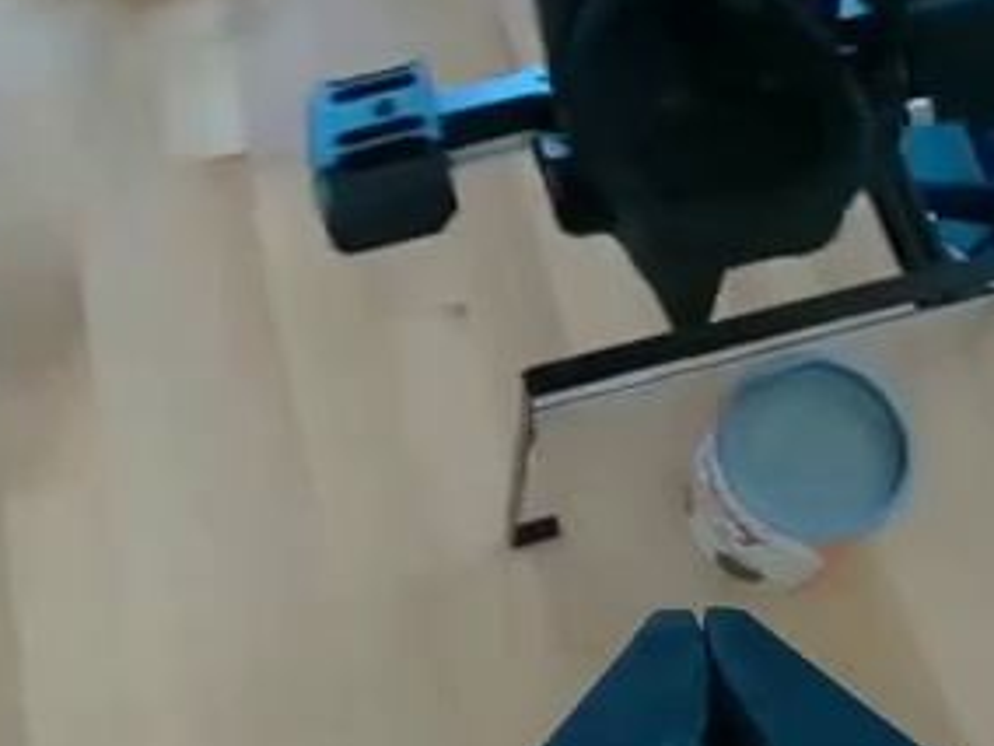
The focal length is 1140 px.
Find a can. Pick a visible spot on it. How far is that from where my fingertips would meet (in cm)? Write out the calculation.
Where the fingertips would meet: at (691, 658), depth ≈ 11.0 cm
Can: at (799, 485), depth ≈ 35.5 cm
Forward = object depth - fingertip depth = 35.5 - 11.0 = 24.5 cm
Right of the fingertips ≈ 5.7 cm
Down from the fingertips ≈ -1.1 cm
Straight-line distance = sqrt(forward^2 + right^2 + down^2) = sqrt(24.5^2 + 5.7^2 + (-1.1)^2) = 25.2 cm
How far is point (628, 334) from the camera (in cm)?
59.3
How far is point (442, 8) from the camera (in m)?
0.661
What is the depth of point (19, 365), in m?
0.555
